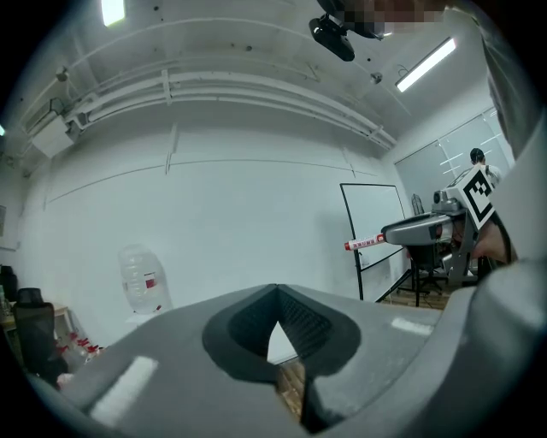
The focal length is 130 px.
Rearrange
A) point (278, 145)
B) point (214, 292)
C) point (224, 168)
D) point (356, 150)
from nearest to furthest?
point (214, 292)
point (224, 168)
point (278, 145)
point (356, 150)

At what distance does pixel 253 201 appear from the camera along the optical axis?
1.18m

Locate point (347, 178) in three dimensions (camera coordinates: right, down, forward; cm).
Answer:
(107.3, -61.2, 170.2)

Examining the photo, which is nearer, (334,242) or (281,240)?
(281,240)

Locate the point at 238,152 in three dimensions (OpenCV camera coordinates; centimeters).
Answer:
(-38.4, -70.9, 124.2)

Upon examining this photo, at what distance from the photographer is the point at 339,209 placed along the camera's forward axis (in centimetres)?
150.4

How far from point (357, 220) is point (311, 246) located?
0.53 meters

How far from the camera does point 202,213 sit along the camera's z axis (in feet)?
3.33

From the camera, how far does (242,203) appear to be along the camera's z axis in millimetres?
1144

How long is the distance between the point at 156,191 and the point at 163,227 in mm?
354

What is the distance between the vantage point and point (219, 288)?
3.038ft

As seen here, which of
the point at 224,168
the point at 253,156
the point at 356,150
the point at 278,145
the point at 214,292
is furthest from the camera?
the point at 356,150

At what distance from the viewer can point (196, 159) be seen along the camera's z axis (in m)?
1.08

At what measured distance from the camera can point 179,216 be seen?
94.3cm

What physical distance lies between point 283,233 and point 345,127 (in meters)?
1.79

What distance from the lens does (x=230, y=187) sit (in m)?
1.14

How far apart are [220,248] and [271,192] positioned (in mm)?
697

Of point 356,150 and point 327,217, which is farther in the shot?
point 356,150

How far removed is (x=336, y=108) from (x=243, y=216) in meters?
1.69

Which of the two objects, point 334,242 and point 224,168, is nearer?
point 224,168

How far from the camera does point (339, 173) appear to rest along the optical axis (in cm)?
166.9

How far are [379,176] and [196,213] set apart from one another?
10.182 ft

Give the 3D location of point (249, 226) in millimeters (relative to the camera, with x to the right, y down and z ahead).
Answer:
(-215, 57, 1121)
